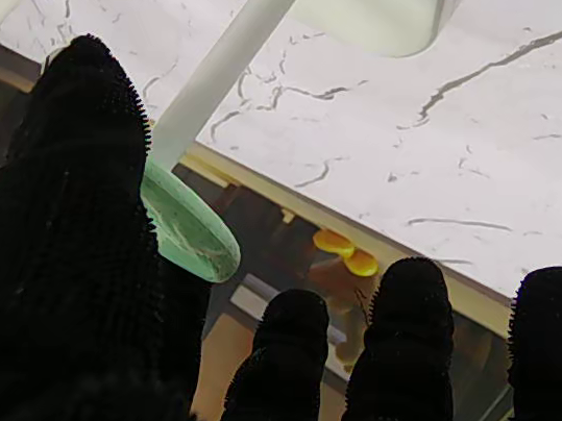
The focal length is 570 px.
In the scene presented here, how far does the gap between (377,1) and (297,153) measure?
27.6 centimetres

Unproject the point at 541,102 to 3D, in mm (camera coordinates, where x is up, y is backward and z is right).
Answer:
(39, -208, 92)

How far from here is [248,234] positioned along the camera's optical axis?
31.41 inches

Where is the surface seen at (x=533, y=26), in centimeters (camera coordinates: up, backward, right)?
(5.7, -17.8, 7.7)

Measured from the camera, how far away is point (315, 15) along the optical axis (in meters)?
0.176

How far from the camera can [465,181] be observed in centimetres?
29.9

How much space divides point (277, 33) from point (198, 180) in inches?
23.29

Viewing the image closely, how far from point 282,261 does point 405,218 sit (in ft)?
1.230

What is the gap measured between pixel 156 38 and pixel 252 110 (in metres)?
0.086

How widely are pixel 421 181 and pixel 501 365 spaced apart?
0.391m

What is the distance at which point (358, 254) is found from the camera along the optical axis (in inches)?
28.79

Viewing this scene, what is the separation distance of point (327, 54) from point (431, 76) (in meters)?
0.055

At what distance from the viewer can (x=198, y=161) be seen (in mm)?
835

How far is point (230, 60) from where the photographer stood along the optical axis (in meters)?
0.140

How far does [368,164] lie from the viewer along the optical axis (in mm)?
361

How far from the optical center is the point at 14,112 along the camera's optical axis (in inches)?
40.40

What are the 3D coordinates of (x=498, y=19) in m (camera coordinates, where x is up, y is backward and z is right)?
(0.061, -0.183, 0.069)

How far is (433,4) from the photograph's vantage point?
5.61 inches
